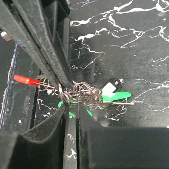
Guess how far the spot at pixel (88, 7) is from the lens. Answer in centimeters. No need to be exact. 30 cm.
Find the distance between the spot at pixel (166, 114) and the spot at pixel (59, 85). Answer in centimeters. No need to be exact. 15 cm.
Let me know whether the spot at pixel (43, 114) is farther from the camera than 60 cm. No.
what depth is the spot at pixel (10, 128) at
Answer in centimeters. No need to be exact. 28 cm.
How far does the spot at pixel (41, 92) lie from the point of view of this shot, in centimeters? No need to be exact. 28 cm.
Is the spot at pixel (166, 114) located more distant from the camera compared to the spot at pixel (59, 85)? Yes.
Tell me if the spot at pixel (16, 56) is beyond 23 cm from the camera. Yes.
